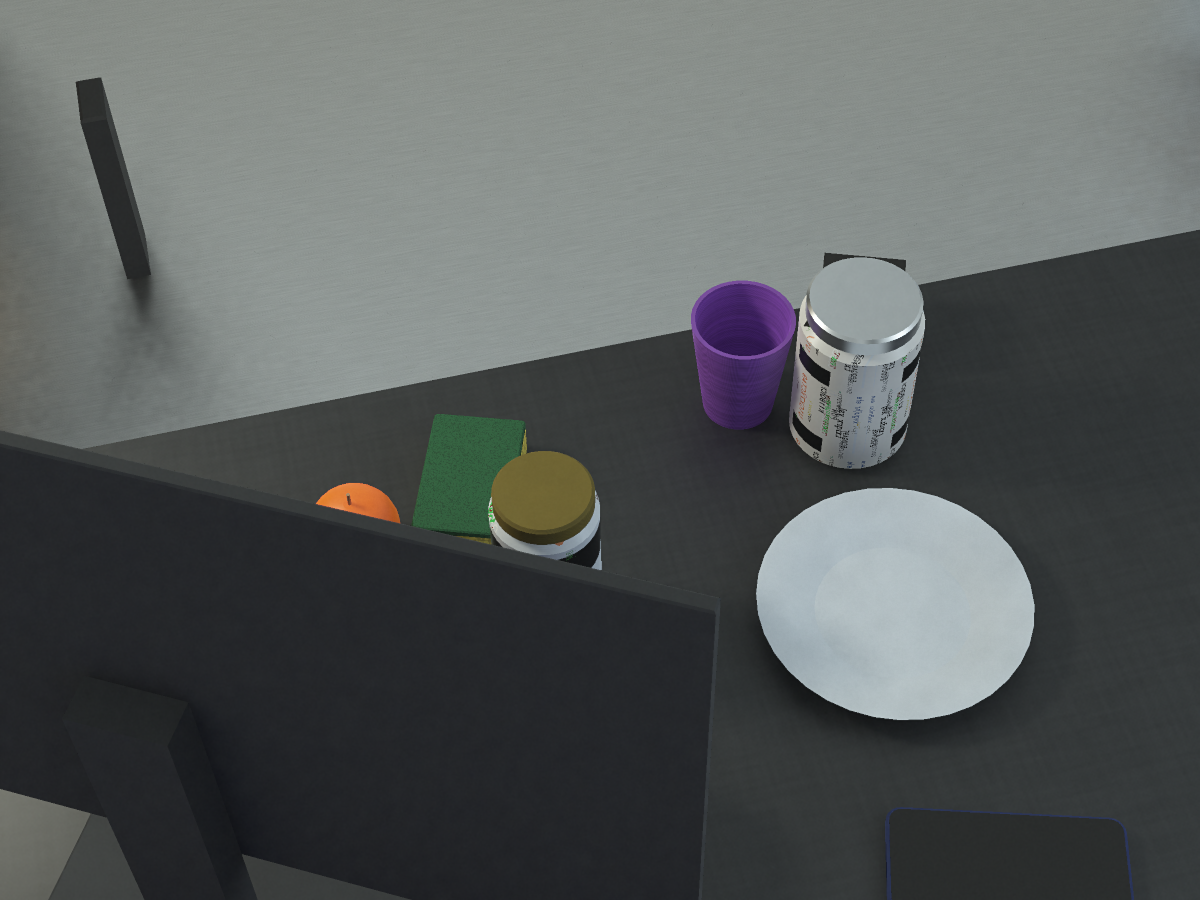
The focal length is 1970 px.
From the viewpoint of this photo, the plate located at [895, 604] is 1.31 meters away.
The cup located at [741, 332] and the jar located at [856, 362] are 0.13 meters apart.
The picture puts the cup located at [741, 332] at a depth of 1.40 meters.
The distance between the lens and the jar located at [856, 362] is 1.29 meters.
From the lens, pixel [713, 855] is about 1.20 meters away.
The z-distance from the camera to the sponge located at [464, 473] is 1.34 meters.
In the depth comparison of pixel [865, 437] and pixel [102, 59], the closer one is pixel [865, 437].
